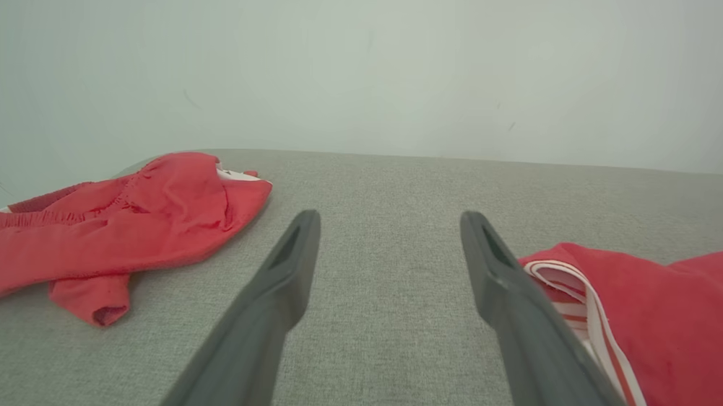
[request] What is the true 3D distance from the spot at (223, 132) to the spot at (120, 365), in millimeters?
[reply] 518
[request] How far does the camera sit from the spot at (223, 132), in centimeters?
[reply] 65.9
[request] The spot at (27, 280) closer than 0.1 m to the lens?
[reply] no
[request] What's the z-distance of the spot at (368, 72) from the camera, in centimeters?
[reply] 59.9
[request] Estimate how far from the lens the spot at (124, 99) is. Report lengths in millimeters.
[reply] 637
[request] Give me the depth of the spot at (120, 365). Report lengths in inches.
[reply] 8.2
